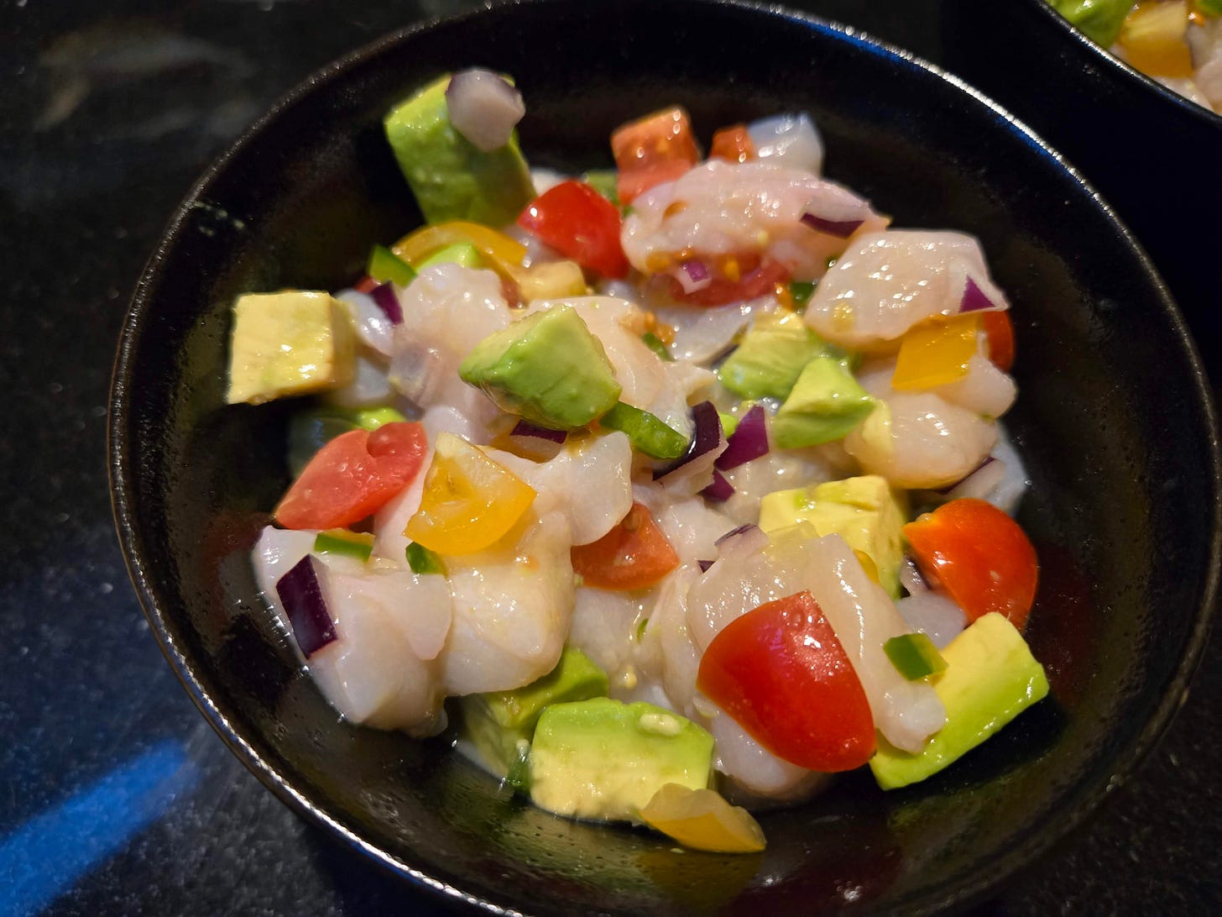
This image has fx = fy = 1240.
width (the ceviche at (x=650, y=474)) (centimeters)	12
nearer item, the red cherry tomato half at (x=791, y=685) vs the ceviche at (x=650, y=474)	red cherry tomato half
the white seafood chunk at (x=741, y=217) major axis length (centimeters)	4
distance the red cherry tomato half at (x=791, y=685) to the yellow cherry tomato piece at (x=463, y=233) (centimeters)	9
foreground pick, the purple onion piece at (x=305, y=606) vs the white seafood chunk at (x=741, y=217)	purple onion piece
